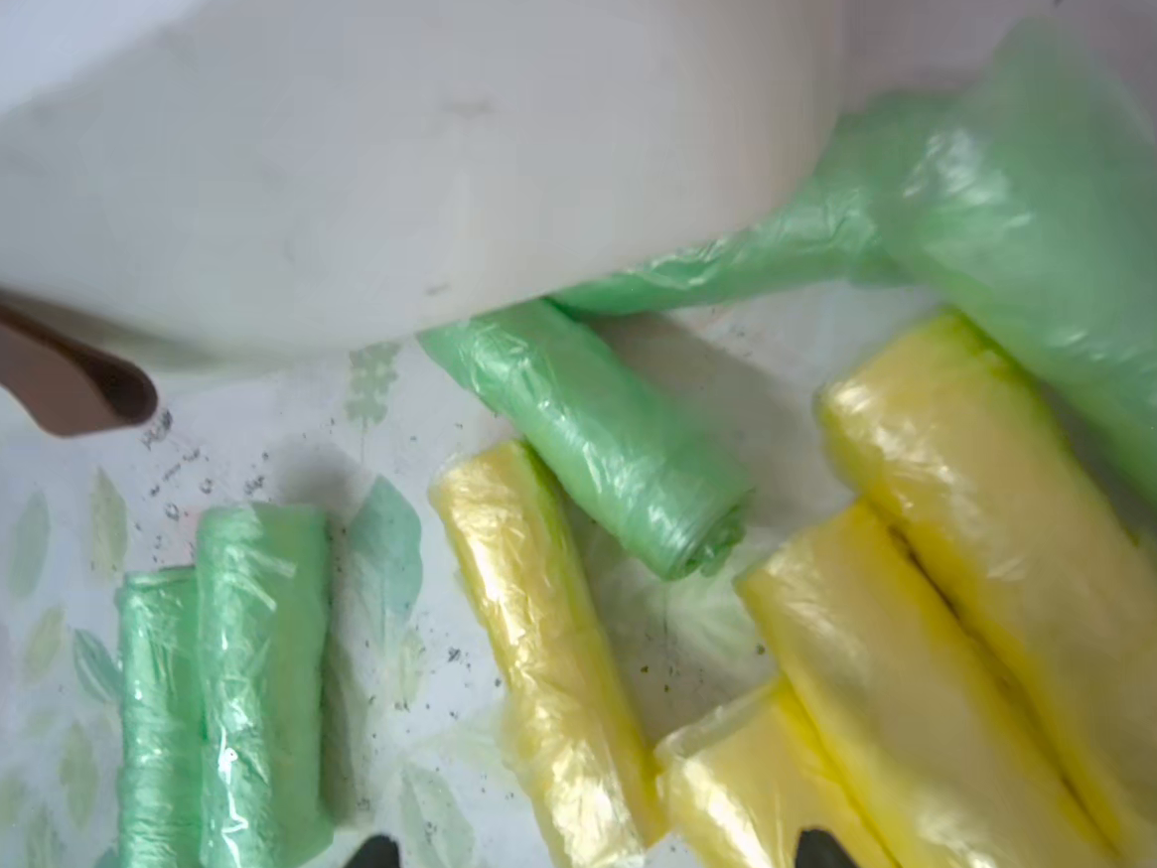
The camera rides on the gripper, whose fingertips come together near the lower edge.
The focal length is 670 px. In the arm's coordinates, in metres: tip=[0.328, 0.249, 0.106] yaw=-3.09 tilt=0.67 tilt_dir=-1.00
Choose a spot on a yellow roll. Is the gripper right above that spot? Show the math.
Yellow roll: pixel (575, 741)
Spot straight below the gripper: (699, 746)
Offset right in the image ≈ -0.029 m
Offset up in the image ≈ -0.002 m
Image right, in the arm's axes = (cos(yaw), sin(yaw)) = (cos(-3.09), sin(-3.09)) = (-0.999, -0.052)
Image up, in the arm's axes = (-sin(yaw), cos(yaw)) = (0.052, -0.999)
Move = offset right × image right + offset up × image up = -0.029 × (-0.999, -0.052) + (-0.002) × (0.052, -0.999) = (0.029, 0.004) m
New position = tip + move = (0.328, 0.249) + (0.029, 0.004) = (0.357, 0.253) m
Distance to move = √(0.029² + 0.004²) = 0.029 m
Lined up (within 0.02 m)? 0.029 ≥ 0.02, so no
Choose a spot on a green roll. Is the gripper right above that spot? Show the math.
Green roll: pixel (654, 481)
Spot straight below the gripper: (699, 746)
Offset right in the image ≈ -0.009 m
Offset up in the image ≈ 0.058 m
Image right, in the arm's axes = (cos(yaw), sin(yaw)) = (cos(-3.09), sin(-3.09)) = (-0.999, -0.052)
Image up, in the arm's axes = (-sin(yaw), cos(yaw)) = (0.052, -0.999)
Move = offset right × image right + offset up × image up = -0.009 × (-0.999, -0.052) + 0.058 × (0.052, -0.999) = (0.012, -0.057) m
New position = tip + move = (0.328, 0.249) + (0.012, -0.057) = (0.340, 0.192) m
Distance to move = √(0.012² + (-0.057)²) = 0.058 m
Lined up (within 0.02 m)? 0.058 ≥ 0.02, so no
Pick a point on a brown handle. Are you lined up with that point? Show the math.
Brown handle: pixel (78, 389)
Spot straight below the gripper: (699, 746)
Offset right in the image ≈ -0.088 m
Offset up in the image ≈ 0.067 m
Image right, in the arm's axes = (cos(yaw), sin(yaw)) = (cos(-3.09), sin(-3.09)) = (-0.999, -0.052)
Image up, in the arm's axes = (-sin(yaw), cos(yaw)) = (0.052, -0.999)
Move = offset right × image right + offset up × image up = -0.088 × (-0.999, -0.052) + 0.067 × (0.052, -0.999) = (0.091, -0.062) m
New position = tip + move = (0.328, 0.249) + (0.091, -0.062) = (0.419, 0.187) m
Distance to move = √(0.091² + (-0.062)²) = 0.110 m
Lined up (within 0.02 m)? 0.110 ≥ 0.02, so no
